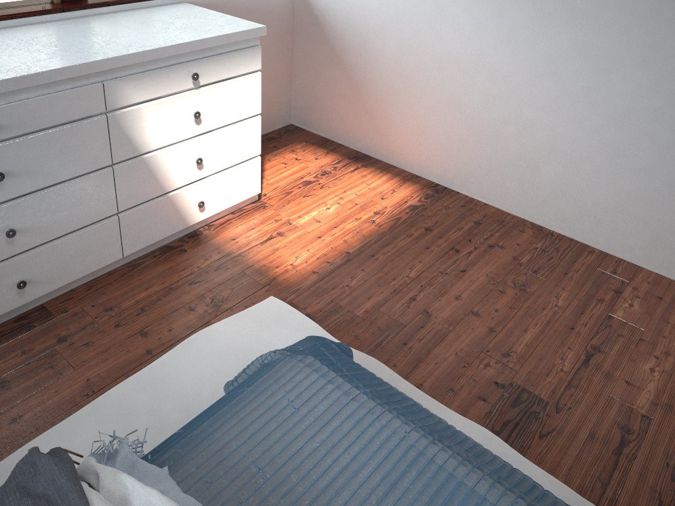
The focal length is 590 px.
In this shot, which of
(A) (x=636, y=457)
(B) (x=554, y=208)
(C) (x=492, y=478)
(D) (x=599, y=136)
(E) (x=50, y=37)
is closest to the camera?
(C) (x=492, y=478)

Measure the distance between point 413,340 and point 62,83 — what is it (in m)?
1.50

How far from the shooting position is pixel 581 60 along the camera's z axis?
2418 mm

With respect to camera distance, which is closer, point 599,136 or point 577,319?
point 577,319

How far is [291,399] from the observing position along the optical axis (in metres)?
1.58

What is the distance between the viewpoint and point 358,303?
236 centimetres

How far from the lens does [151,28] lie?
7.51ft

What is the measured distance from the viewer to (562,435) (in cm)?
193

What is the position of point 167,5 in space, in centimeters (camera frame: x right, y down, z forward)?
(-81, -116, 264)

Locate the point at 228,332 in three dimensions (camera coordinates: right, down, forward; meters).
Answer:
(-0.38, 0.27, 2.17)

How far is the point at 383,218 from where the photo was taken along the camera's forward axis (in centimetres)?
287

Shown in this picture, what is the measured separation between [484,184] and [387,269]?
0.82 m

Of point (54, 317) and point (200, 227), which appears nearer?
point (54, 317)

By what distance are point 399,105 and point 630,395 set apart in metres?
1.76

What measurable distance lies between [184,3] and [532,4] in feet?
5.34

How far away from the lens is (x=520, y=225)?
290 centimetres

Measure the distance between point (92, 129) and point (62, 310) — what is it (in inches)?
26.7

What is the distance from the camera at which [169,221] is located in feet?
8.23

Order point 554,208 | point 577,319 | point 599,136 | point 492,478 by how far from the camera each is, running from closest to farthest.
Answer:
point 492,478 < point 577,319 < point 599,136 < point 554,208

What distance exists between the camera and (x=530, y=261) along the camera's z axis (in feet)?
8.70

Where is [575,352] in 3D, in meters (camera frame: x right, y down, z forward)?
(0.85, 0.35, 2.22)

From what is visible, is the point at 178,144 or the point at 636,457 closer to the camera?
the point at 636,457

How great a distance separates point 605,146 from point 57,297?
2.31m
